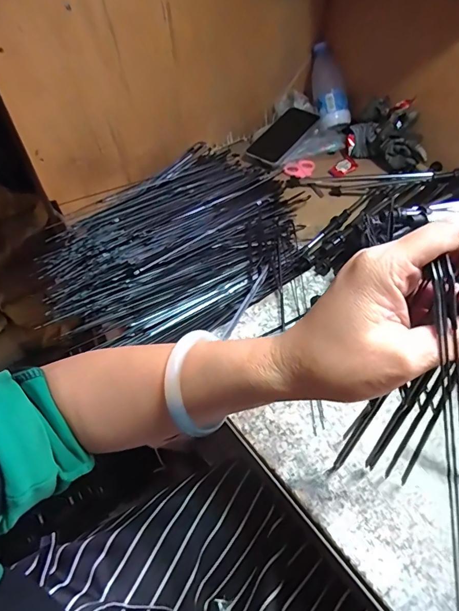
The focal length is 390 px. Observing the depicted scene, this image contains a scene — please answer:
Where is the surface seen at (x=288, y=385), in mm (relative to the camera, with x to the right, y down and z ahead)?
(32, 42, 206)

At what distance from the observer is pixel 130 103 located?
622 mm

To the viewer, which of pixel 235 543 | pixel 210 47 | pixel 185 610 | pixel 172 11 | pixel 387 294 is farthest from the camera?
pixel 210 47

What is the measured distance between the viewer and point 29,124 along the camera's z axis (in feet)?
1.788

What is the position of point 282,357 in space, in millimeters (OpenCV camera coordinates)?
(29, 28, 207)

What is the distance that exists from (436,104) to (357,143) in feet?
0.452

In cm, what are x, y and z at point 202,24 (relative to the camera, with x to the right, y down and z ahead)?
(-4.2, -43.7, 60.6)

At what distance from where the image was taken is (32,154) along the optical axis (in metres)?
0.574

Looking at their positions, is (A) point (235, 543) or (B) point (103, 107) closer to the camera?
(A) point (235, 543)

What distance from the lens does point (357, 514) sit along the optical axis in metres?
0.335

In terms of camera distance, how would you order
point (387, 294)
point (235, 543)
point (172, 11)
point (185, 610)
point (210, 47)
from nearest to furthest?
point (387, 294) → point (185, 610) → point (235, 543) → point (172, 11) → point (210, 47)

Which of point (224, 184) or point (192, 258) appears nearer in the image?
point (192, 258)

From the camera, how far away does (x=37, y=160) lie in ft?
1.924

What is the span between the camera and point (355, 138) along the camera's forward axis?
726 millimetres

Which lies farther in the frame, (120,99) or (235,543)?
(120,99)

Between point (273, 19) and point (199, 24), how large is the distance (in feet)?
0.450

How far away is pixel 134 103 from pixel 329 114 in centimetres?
37.4

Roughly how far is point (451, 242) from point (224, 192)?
47.7cm

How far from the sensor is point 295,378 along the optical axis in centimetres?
20.2

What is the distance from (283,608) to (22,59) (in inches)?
27.51

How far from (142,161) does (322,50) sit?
1.390 ft

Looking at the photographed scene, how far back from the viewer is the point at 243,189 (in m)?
0.615

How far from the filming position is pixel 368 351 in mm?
179
